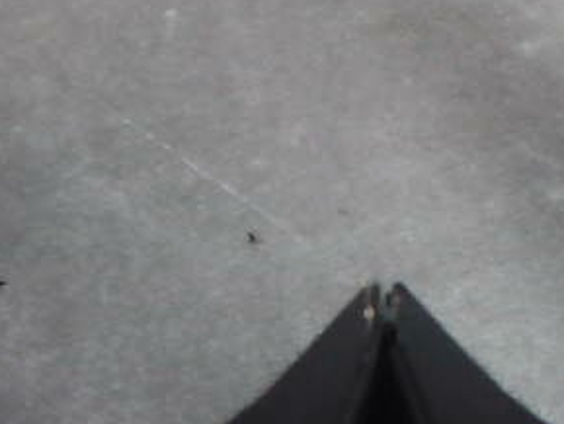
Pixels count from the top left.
In this image, which is closer: pixel (30, 333) or pixel (129, 69)?
Answer:
pixel (30, 333)
In this image, which is closer: pixel (100, 317) or pixel (561, 30)?
Answer:
pixel (100, 317)
In this image, which is closer: pixel (449, 71) or pixel (426, 258)?
Answer:
pixel (426, 258)
I need to know: is pixel (229, 0) over 220 mm from the camera?
Answer:
yes
